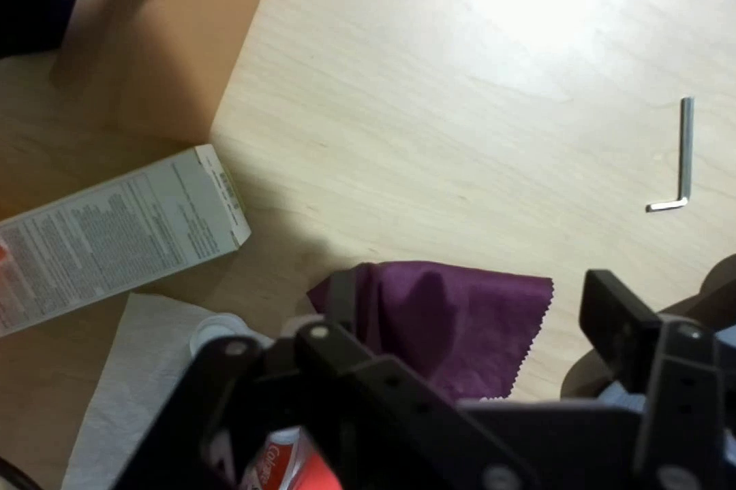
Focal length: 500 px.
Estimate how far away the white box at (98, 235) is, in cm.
23.2
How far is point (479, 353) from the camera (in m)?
0.28
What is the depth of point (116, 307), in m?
0.28
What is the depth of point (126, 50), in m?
0.19
